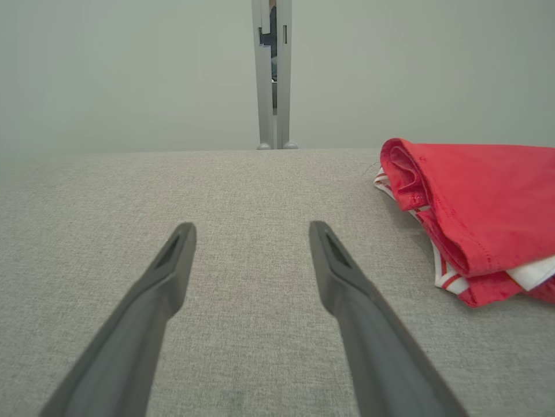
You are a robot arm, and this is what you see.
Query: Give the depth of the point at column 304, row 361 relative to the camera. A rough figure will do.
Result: 0.18 metres
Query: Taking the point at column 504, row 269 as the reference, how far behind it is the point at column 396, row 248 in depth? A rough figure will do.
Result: 0.06 metres
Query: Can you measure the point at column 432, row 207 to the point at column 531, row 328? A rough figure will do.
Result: 0.10 metres
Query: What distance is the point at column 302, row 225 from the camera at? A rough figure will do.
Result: 0.28 metres
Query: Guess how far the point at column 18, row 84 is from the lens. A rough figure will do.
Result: 0.66 metres
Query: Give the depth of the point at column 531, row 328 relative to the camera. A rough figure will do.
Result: 0.21 metres
